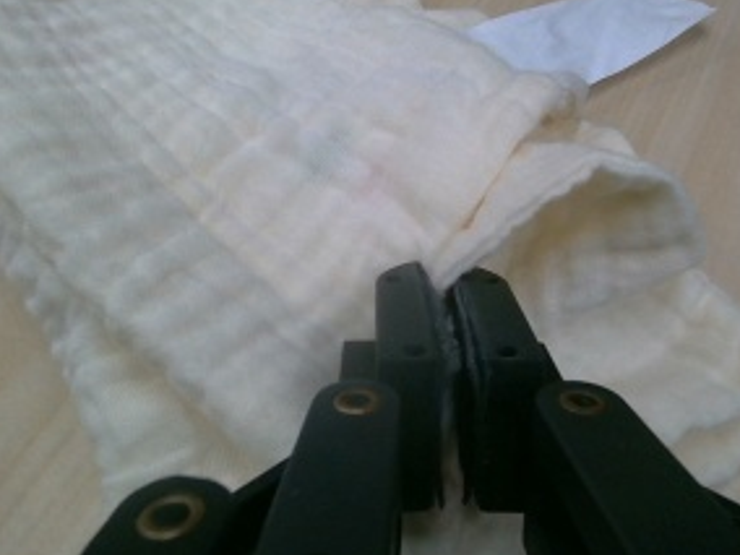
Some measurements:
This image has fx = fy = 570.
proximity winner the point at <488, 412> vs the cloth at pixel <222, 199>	The point at <488, 412>.
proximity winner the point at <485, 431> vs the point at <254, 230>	The point at <485, 431>.
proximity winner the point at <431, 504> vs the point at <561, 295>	The point at <431, 504>.
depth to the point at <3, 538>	95 mm.
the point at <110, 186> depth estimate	101 mm.
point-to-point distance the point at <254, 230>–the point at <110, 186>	27 mm.
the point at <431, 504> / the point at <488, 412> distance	14 mm.
